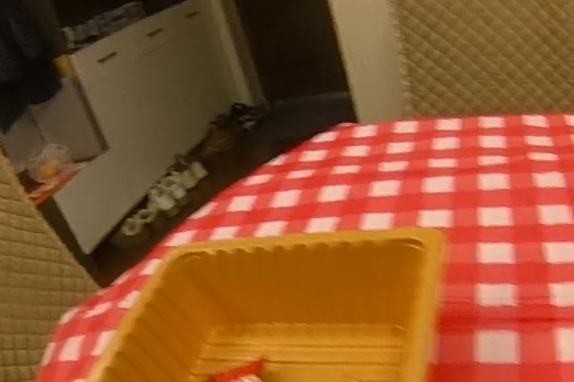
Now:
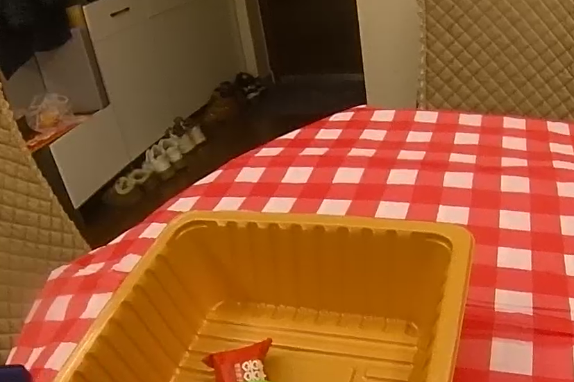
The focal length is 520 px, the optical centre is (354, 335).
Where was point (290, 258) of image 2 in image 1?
[278, 278]
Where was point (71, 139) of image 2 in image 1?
[74, 187]
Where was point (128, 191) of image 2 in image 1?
[137, 232]
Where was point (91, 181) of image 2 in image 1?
[99, 225]
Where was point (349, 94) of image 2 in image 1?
[340, 112]
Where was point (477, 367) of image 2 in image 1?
[464, 360]
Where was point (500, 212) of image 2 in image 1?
[481, 210]
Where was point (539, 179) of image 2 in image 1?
[518, 173]
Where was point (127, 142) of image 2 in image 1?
[128, 184]
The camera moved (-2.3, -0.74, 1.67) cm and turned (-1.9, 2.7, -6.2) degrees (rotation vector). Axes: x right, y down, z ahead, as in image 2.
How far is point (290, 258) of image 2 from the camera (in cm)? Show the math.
Same point in image 1: (278, 278)
Lens distortion: small
Corrected for the turn = (278, 278) rotated by (1.9, -2.7, 6.2) degrees = (260, 251)
Parallax in x = 260 - 290 = -30 px
Pixels from centre = 260 - 354 = -94 px
Depth = (focal length · move right - pixels from centre · move ahead) / parallax = (520 · (-2.3) - (-94) · 1.67) / (-30) = (-1196 - (-156.98)) / (-30) = -1039.02 / (-30) = 34.6 cm
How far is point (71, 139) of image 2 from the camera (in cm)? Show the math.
Same point in image 1: (74, 187)
Lens distortion: too large to triangulate
Estimated depth ≈ 179.2 cm
